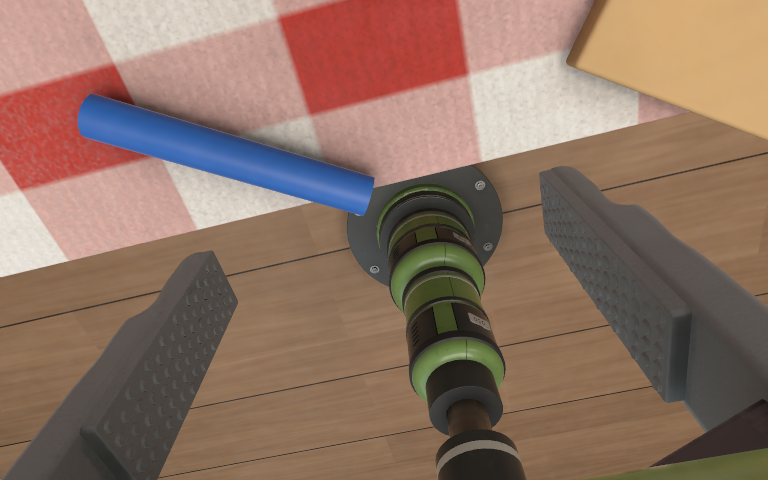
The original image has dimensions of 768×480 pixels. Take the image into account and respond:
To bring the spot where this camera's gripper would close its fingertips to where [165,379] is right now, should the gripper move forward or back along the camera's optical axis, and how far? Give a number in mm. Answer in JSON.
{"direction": "back", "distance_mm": 37}

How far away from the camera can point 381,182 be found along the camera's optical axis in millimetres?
391

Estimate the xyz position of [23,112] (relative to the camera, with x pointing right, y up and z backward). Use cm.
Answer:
(-28.4, 10.0, -35.6)

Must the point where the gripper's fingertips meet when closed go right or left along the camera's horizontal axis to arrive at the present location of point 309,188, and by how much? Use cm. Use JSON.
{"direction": "left", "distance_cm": 5.7}

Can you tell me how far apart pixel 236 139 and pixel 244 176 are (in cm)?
2.9

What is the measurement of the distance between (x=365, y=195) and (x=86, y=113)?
0.211m

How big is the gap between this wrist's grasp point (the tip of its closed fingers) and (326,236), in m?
1.137

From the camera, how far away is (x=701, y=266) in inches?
3.20

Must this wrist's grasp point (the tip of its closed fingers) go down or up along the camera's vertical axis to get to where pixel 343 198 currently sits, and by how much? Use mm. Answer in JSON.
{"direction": "up", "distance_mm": 34}

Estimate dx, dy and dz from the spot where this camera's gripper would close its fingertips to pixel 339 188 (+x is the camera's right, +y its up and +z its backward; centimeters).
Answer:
(-3.3, 4.1, -21.2)

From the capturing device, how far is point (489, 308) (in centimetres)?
140.5

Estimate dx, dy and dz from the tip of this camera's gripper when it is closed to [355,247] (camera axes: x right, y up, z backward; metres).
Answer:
(-0.076, -0.020, -1.092)

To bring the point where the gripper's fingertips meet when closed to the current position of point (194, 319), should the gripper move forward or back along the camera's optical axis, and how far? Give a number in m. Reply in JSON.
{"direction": "back", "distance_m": 0.019}

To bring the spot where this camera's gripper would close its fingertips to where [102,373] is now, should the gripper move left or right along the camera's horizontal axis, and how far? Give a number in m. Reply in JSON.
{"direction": "left", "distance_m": 0.060}

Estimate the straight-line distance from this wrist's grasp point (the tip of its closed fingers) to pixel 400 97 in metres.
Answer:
0.240

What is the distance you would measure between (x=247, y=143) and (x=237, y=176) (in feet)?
0.088

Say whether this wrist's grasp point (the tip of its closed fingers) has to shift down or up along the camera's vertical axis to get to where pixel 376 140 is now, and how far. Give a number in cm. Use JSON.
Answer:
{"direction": "up", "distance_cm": 8.3}

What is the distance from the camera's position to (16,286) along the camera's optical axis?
1328 mm

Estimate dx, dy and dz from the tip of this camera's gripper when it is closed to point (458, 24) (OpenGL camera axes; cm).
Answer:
(5.7, 16.0, -18.7)

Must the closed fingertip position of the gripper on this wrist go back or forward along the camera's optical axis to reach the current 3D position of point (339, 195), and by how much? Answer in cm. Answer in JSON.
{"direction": "forward", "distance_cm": 21.3}
